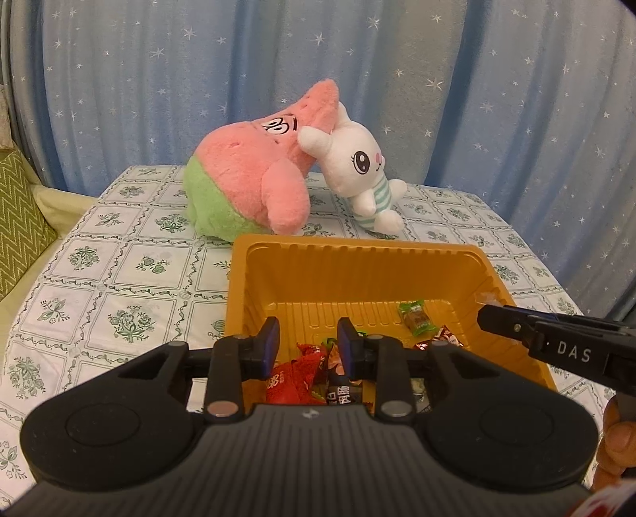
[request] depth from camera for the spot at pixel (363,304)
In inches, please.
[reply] 12.2 in
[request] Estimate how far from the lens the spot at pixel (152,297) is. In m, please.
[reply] 0.276 m
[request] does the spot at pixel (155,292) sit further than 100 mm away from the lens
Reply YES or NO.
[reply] YES
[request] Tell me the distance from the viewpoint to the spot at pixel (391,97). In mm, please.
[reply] 538 mm
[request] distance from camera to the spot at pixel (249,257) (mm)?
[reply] 256 mm
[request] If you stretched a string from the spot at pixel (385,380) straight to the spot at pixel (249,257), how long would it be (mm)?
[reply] 200 mm
